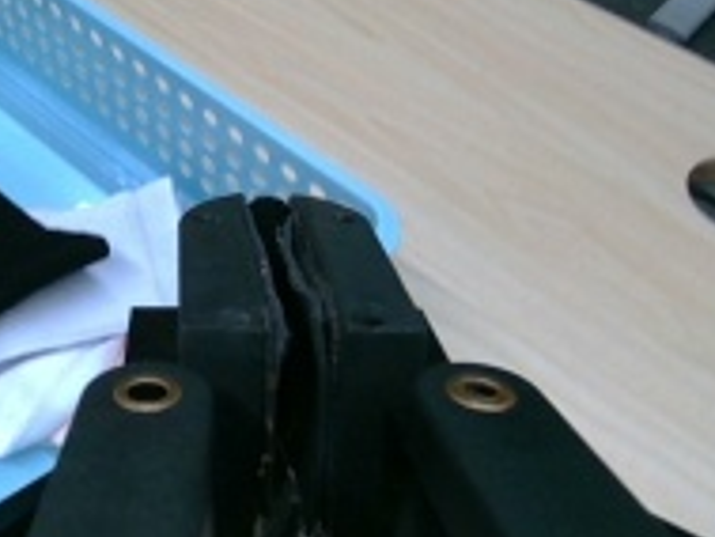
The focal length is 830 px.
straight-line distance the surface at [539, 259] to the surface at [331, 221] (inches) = 13.0
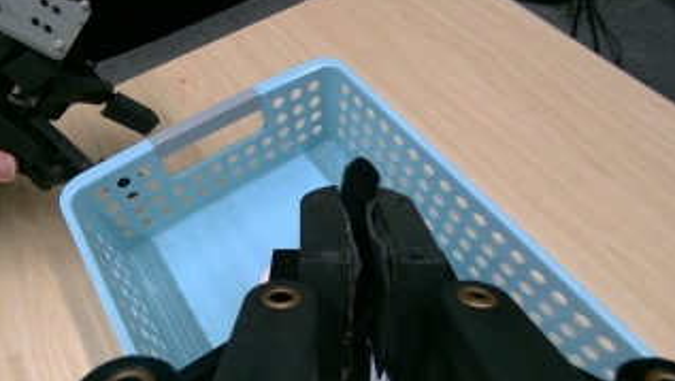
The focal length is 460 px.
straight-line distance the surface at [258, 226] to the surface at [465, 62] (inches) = 10.3
